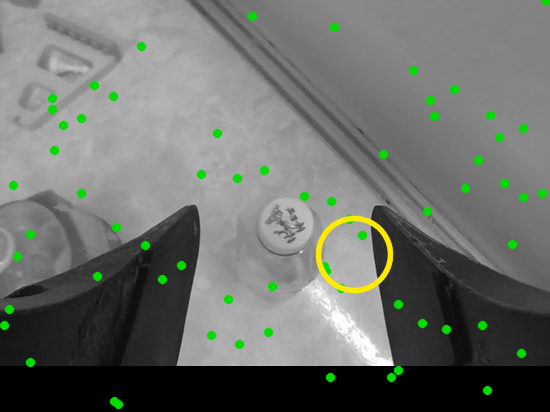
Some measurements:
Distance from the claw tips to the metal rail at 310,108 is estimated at 37.6 centimetres.
